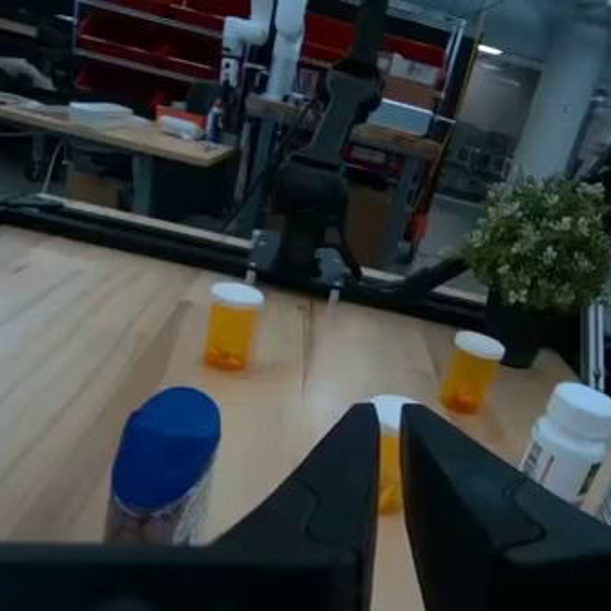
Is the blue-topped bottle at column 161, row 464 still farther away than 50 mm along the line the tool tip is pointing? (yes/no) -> Yes
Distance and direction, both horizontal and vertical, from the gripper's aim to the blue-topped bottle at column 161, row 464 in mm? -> The move is 88 mm left and 82 mm down.
